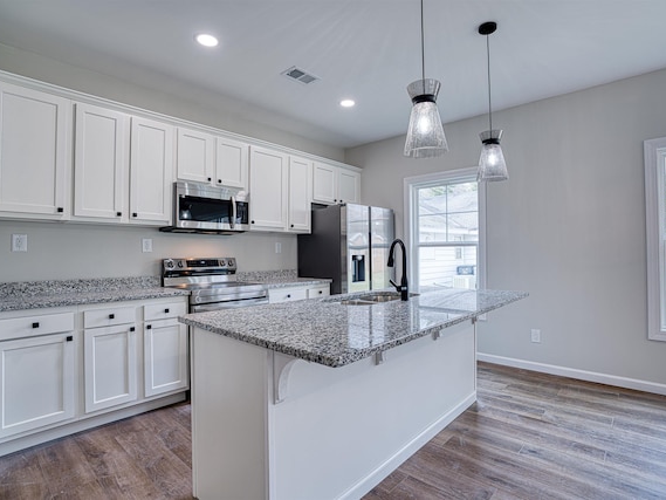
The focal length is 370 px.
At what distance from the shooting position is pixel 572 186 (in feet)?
10.9

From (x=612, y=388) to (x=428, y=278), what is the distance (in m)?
2.00

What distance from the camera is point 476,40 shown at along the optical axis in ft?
8.27

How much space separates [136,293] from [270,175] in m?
1.77

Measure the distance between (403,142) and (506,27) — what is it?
2256mm

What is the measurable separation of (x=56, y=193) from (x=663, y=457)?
4.09 m

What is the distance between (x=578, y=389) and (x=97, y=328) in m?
3.76

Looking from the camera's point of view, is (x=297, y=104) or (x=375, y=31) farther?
(x=297, y=104)

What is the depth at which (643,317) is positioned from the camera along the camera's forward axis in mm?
2982

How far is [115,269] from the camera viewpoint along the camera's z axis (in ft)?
10.1

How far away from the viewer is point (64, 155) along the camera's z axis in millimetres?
2584

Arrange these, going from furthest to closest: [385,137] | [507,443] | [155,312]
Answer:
[385,137]
[155,312]
[507,443]

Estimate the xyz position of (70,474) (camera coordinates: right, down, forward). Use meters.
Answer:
(-1.41, 1.21, 2.02)

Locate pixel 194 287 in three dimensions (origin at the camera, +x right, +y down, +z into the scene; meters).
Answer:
(-1.13, 0.31, 3.05)

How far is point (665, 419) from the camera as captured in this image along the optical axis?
2.49 m

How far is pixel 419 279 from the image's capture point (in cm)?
449

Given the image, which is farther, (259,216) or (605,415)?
(259,216)

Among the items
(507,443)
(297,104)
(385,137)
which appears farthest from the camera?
(385,137)

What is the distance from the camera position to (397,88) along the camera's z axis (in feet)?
10.8

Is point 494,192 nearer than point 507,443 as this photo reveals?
No

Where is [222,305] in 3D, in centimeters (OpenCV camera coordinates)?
(-90, 45, 304)

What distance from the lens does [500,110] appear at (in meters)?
3.78

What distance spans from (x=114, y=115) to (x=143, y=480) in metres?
2.48
